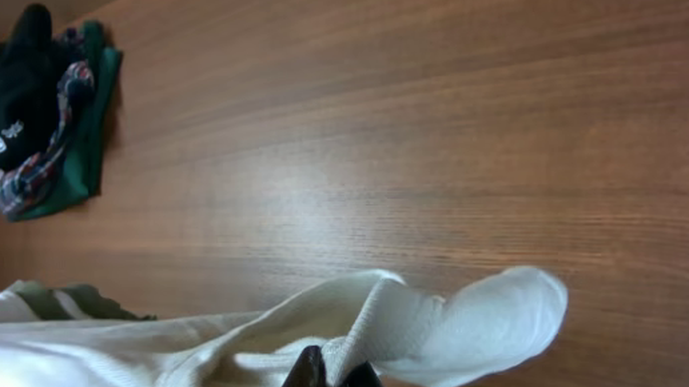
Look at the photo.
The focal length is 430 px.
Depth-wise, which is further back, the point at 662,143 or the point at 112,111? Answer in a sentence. The point at 112,111 is deeper.
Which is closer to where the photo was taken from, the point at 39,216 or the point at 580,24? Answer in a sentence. That's the point at 580,24.
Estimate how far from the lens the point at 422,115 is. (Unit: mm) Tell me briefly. Roughly 354 mm.
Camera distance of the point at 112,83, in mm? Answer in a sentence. The point at 112,83 sits about 607 mm away.
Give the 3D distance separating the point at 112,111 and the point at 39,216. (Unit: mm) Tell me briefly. Estimated: 202 mm.
